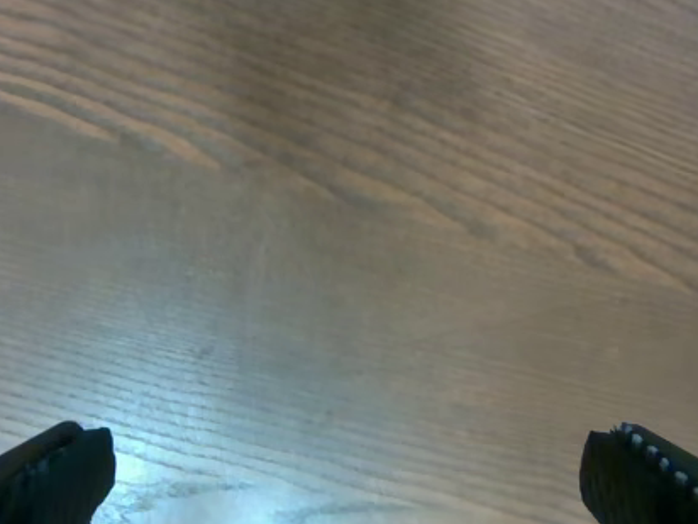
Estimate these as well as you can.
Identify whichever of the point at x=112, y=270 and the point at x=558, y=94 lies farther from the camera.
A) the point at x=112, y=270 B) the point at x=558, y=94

B

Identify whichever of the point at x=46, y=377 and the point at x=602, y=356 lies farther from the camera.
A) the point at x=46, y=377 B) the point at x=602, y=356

B

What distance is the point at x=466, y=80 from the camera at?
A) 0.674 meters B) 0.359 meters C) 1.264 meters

B

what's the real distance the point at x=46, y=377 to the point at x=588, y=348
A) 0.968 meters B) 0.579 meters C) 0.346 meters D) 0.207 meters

C

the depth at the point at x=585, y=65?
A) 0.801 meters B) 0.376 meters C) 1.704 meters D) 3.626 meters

B

